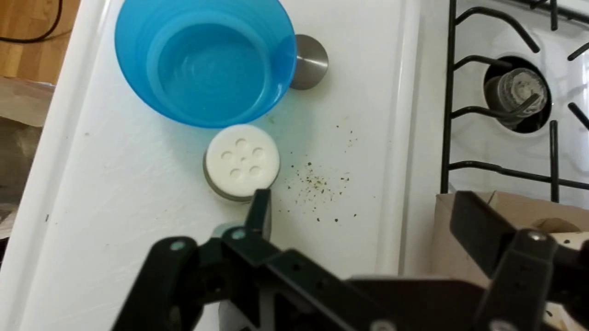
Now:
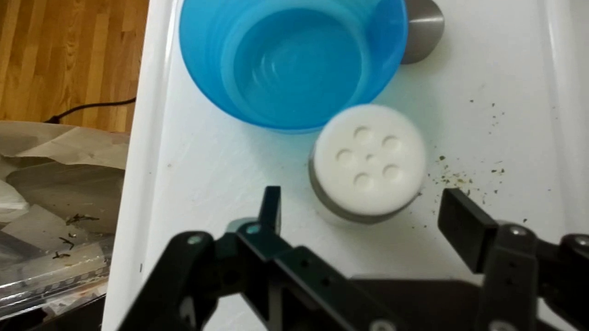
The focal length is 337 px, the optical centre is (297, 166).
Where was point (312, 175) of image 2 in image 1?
[204, 165]
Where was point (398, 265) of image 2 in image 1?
hidden
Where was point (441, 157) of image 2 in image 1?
[309, 163]
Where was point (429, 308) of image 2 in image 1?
on the gripper
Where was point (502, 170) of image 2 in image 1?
[348, 179]
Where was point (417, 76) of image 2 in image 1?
[303, 100]
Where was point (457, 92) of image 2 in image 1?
[329, 118]
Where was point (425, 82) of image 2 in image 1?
[309, 106]
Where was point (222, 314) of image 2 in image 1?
[119, 261]
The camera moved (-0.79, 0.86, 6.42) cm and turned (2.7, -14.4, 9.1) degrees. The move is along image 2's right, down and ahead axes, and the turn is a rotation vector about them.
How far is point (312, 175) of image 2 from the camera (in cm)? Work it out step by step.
Same point in image 1: (204, 165)
Lens distortion: small
With the camera's turn undone = (204, 165) rotated by (-2.7, 14.4, -9.1) degrees = (293, 188)
Parallax in x = 293 - 312 = -19 px
Pixels from centre = 293 - 297 = -4 px
Depth = (focal length * move right - pixels from centre * move ahead) / parallax = (337 * (-0.79) - (-4) * 6.42) / (-19) = (-266.23 - (-25.68)) / (-19) = -240.55 / (-19) = 12.7 cm
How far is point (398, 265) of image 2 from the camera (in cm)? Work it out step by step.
Same point in image 1: hidden, so can't triangulate
Depth by eye ~ 19.3 cm
